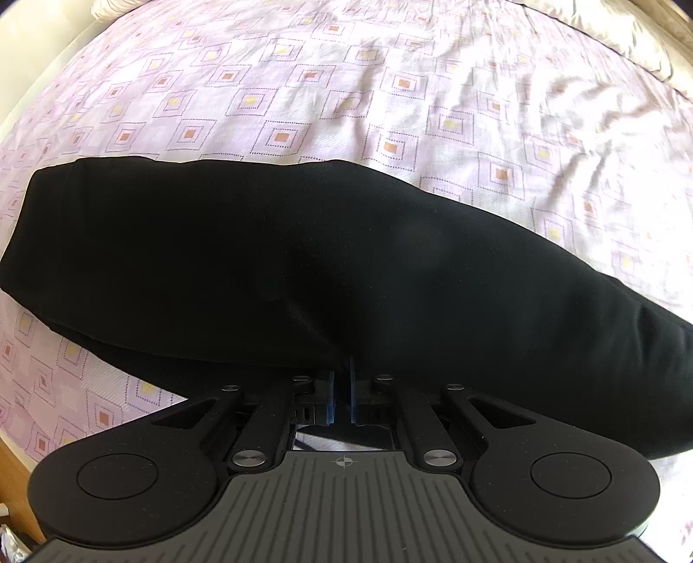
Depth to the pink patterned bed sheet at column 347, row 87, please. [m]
0.244 metres.
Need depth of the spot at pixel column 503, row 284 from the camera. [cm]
16.3 centimetres.
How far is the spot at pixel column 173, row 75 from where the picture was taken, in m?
0.268 metres.
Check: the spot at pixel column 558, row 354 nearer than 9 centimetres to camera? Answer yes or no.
No.
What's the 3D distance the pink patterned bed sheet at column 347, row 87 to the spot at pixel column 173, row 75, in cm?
20.7 centimetres.
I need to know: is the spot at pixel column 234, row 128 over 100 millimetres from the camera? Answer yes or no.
Yes.
